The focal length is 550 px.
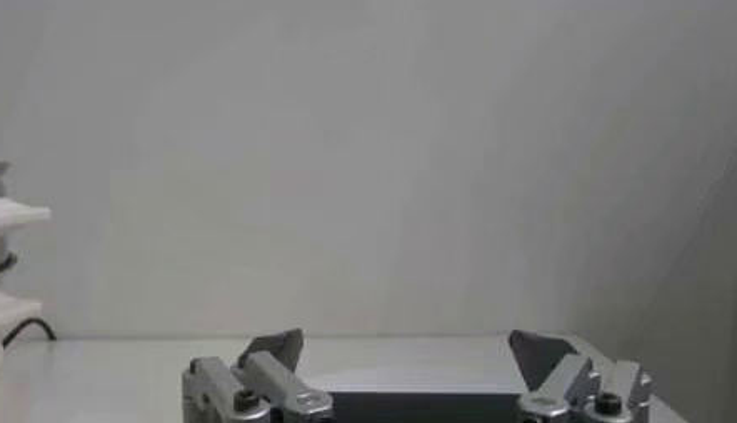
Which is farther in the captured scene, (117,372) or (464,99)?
(464,99)

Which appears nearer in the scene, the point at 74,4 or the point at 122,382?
the point at 122,382

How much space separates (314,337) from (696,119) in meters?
0.566

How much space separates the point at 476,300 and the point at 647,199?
10.27 inches

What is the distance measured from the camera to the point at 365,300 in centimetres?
70.0

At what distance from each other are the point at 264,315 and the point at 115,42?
377mm

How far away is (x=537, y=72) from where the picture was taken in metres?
0.676

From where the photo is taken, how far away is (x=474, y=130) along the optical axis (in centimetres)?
68.1

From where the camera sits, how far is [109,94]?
0.664 metres

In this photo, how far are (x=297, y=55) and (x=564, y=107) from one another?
1.110 ft

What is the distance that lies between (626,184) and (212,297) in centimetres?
55.0

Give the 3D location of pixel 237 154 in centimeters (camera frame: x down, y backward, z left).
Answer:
(-7.1, -67.5, 16.0)

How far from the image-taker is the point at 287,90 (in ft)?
2.192

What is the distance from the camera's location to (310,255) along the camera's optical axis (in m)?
0.692

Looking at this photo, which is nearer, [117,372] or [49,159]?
[117,372]

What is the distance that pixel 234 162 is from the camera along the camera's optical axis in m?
0.676

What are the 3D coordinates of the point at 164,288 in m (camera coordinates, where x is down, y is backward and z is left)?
(0.097, -0.692, 0.257)

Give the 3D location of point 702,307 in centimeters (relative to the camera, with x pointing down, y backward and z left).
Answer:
(13.0, -72.2, -45.2)

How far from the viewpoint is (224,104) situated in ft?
2.192

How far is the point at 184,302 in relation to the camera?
2.279 ft

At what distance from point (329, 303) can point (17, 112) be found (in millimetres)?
444
